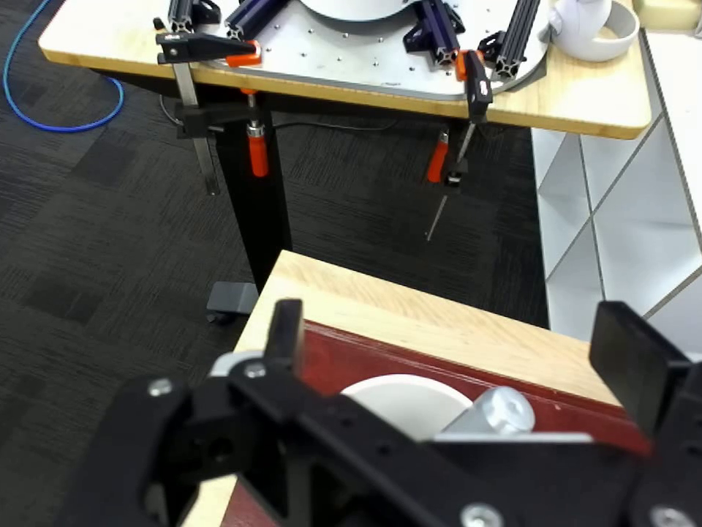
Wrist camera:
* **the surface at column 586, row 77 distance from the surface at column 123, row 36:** 0.53 m.
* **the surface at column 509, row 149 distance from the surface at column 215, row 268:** 0.94 m.
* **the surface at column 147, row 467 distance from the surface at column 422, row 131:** 1.65 m.
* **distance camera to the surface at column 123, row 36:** 0.61 m.
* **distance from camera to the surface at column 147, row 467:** 0.09 m.
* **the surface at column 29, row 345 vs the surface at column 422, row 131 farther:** The surface at column 422, row 131.
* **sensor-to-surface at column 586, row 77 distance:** 0.60 m.
